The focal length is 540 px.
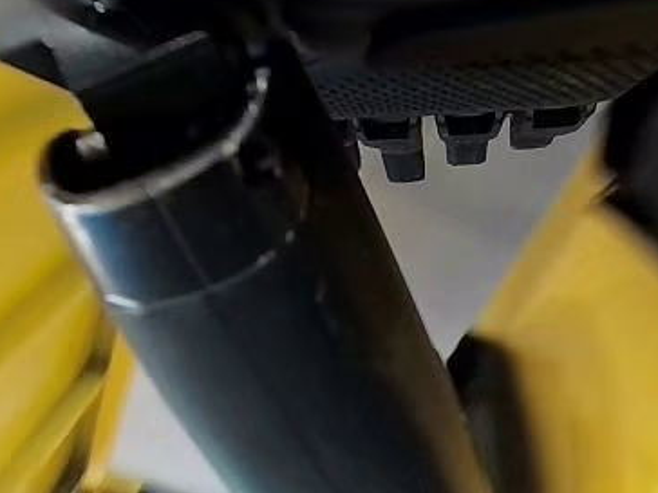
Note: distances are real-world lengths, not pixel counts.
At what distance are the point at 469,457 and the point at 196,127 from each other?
0.194 feet

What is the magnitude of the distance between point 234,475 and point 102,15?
2.12 inches

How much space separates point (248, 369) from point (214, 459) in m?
0.017

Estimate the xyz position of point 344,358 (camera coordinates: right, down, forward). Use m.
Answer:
(0.002, 0.013, 0.062)

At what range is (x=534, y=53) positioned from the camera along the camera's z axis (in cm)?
6.6

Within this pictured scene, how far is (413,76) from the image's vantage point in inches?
2.89

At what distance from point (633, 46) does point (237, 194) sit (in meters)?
0.050

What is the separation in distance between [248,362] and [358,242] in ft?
0.059

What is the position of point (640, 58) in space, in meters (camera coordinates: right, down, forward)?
(0.039, -0.024, 0.067)

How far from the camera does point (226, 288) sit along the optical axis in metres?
0.059

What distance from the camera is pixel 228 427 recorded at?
0.209 ft

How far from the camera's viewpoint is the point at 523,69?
0.231ft

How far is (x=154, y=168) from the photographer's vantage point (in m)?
0.060

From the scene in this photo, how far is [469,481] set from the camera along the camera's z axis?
0.252 feet

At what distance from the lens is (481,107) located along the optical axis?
84 mm

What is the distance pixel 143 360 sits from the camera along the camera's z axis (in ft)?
0.228

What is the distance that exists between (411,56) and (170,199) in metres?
0.033

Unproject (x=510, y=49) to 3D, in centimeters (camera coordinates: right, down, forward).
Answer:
(2.2, -2.3, 6.5)
